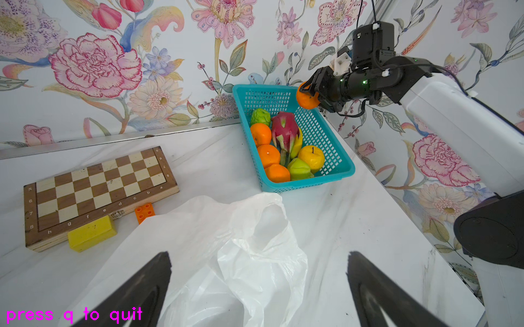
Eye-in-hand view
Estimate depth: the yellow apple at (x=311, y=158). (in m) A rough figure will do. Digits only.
0.52
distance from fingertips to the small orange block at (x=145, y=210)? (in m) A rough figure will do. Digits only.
0.38
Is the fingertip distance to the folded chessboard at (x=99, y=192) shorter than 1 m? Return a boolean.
true
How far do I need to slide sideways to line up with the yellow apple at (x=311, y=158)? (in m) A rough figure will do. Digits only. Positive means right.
0.15
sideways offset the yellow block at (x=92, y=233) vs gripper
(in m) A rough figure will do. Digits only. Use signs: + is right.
-0.29
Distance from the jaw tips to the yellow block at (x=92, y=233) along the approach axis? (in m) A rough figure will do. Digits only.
0.18
